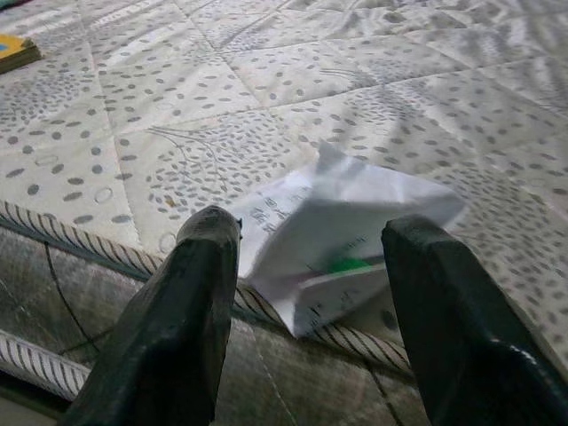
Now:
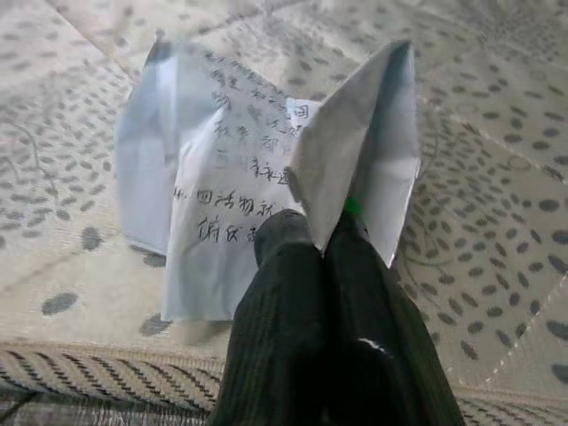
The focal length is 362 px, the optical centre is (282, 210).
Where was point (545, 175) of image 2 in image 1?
out of view
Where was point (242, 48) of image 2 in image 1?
[358, 110]
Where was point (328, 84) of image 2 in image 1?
[421, 146]
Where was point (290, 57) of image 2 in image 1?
[395, 121]
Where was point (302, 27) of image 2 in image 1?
[408, 99]
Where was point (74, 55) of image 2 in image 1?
[242, 102]
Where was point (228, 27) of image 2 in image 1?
[350, 93]
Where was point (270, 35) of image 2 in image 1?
[381, 103]
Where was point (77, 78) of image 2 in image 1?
[242, 118]
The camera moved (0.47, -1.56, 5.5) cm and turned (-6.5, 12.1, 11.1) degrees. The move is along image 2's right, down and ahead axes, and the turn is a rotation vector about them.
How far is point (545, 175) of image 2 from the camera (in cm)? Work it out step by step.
In image 1: out of view, so can't triangulate
Depth by eye: about 14.5 cm
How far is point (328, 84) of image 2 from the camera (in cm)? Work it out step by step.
In image 1: (421, 146)
Lens distortion: small
Without the rotation = (421, 146) rotated by (6.5, -12.1, -11.1) degrees = (324, 89)
Disparity in y = 89 - 84 = 5 px, too small to triangulate
Depth by eye: about 17.5 cm
